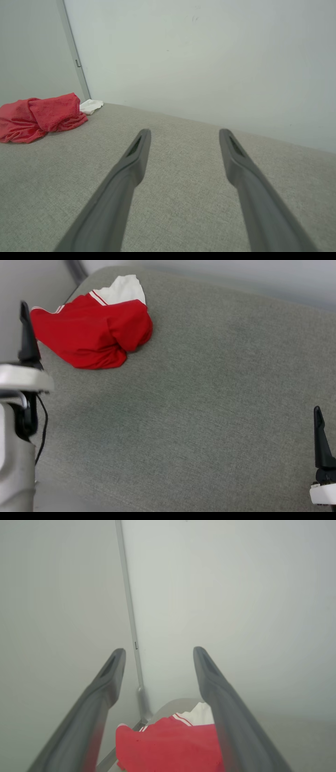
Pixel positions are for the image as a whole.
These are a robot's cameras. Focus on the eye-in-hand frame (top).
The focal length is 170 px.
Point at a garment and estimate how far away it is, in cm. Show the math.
Pixel: (37, 117)
Opposite edges: (32, 98), (43, 136)
Apparent span = √((43 - 32)² + (136 - 98)²) = 40 px
True span ≈ 8.6 cm
Depth = focal length · true span / apparent span = 170 · 8.6 / 40 = 36.5 cm
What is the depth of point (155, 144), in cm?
33.4
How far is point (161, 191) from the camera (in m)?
0.230
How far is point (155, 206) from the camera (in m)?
0.210
